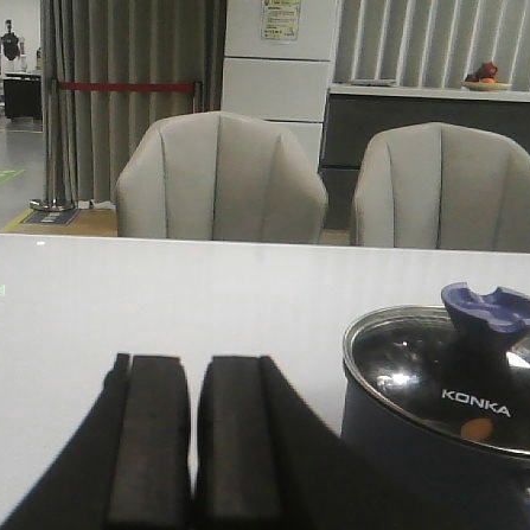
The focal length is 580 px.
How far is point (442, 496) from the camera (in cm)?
32.4
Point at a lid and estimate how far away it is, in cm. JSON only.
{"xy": [480, 384], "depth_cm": 34.1}
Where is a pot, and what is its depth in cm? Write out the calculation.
Position in the image: (459, 400)
Opposite edges: (457, 283), (457, 512)
Apparent span = 512 − 283 = 229 px
Physical span ≈ 13.6 cm
Distance from the camera = focal length × physical span / apparent span = 580 × 13.6 / 229 = 34.4 cm
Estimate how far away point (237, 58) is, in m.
3.216
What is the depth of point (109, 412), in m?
0.095
